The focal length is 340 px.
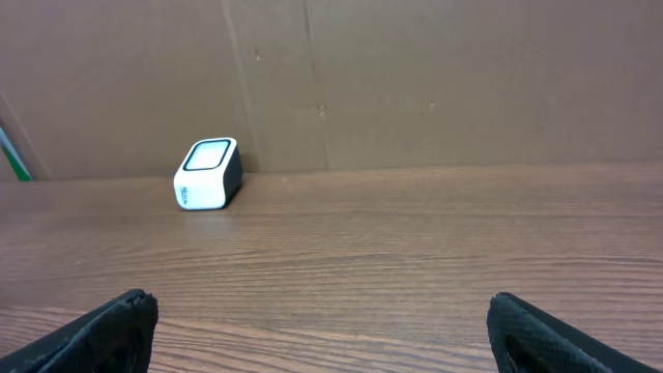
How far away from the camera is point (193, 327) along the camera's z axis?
0.34 metres

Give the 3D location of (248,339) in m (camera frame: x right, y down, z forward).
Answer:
(-0.076, 0.147, 0.318)

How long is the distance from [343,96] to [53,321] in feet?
1.66

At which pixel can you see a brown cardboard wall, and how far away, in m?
(415,84), 0.557 m

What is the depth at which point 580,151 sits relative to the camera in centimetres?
54.5

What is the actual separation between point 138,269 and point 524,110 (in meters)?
0.62

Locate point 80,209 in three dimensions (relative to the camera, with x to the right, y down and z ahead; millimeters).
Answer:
(-482, 48, 646)

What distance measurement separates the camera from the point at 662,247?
1.164ft

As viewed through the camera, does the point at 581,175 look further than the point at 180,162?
No

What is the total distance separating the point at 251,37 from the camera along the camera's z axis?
58.4 centimetres

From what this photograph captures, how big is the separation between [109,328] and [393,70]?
1.809ft

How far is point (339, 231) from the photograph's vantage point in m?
0.46

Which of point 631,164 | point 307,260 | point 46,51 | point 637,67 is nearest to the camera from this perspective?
point 307,260

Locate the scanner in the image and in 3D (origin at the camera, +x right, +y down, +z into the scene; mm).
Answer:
(207, 173), at (-199, -19, 554)

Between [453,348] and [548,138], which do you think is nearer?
[453,348]

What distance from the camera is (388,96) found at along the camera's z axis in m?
0.57

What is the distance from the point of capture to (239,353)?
304mm

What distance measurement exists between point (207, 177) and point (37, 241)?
0.988ft

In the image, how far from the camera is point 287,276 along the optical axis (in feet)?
1.29
